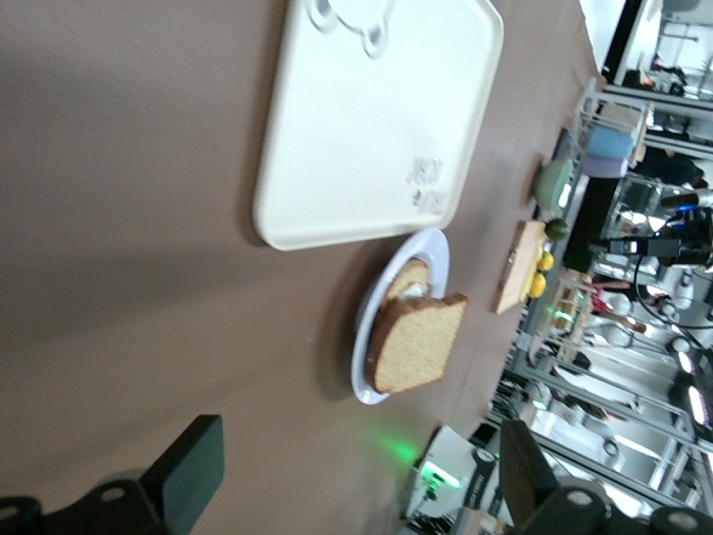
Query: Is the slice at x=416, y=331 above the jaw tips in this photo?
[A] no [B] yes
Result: B
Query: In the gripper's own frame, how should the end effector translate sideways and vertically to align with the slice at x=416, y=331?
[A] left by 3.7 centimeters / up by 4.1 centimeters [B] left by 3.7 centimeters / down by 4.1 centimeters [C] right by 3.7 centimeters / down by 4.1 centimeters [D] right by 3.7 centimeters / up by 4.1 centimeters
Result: C
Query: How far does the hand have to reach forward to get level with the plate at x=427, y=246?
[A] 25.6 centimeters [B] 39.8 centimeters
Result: B
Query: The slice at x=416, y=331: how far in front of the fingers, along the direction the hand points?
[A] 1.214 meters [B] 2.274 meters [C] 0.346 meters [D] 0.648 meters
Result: C
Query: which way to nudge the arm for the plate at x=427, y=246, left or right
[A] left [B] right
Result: B
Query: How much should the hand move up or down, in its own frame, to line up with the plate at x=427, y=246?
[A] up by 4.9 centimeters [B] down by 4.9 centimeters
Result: A
